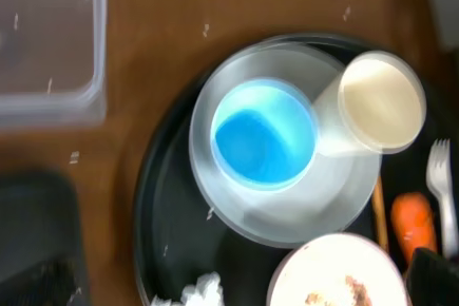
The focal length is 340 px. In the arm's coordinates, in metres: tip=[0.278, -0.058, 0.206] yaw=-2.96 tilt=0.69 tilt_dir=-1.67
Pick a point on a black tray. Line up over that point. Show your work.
Black tray: at (186, 246)
Where the gripper would land: (189, 234)
Gap right in the picture ≈ -0.003 m
Gap up in the picture ≈ -0.010 m
Picture right, in the arm's axes = (cos(yaw), sin(yaw)) = (cos(-2.96), sin(-2.96)) = (-0.984, -0.181)
Picture up, in the arm's axes = (-sin(yaw), cos(yaw)) = (0.181, -0.984)
Move = gap right * picture right + gap up * picture up = -0.003 * (-0.984, -0.181) + (-0.010) * (0.181, -0.984) = (0.001, 0.010) m
Target = tip + move = (0.278, -0.058) + (0.001, 0.010) = (0.279, -0.048) m
Length of the move = sqrt(0.001^2 + 0.010^2) = 0.010 m
Already lined up (within 0.02 m)? 0.010 < 0.02, so yes
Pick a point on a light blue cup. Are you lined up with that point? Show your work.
Light blue cup: at (263, 126)
Where the gripper would land: (189, 234)
Gap right in the picture ≈ 0.063 m
Gap up in the picture ≈ 0.098 m
Picture right, in the arm's axes = (cos(yaw), sin(yaw)) = (cos(-2.96), sin(-2.96)) = (-0.984, -0.181)
Picture up, in the arm's axes = (-sin(yaw), cos(yaw)) = (0.181, -0.984)
Move = gap right * picture right + gap up * picture up = 0.063 * (-0.984, -0.181) + 0.098 * (0.181, -0.984) = (-0.044, -0.108) m
Target = tip + move = (0.278, -0.058) + (-0.044, -0.108) = (0.234, -0.166) m
Length of the move = sqrt((-0.044)^2 + (-0.108)^2) = 0.117 m
Lined up (within 0.02 m)? 0.117 >= 0.02, so no
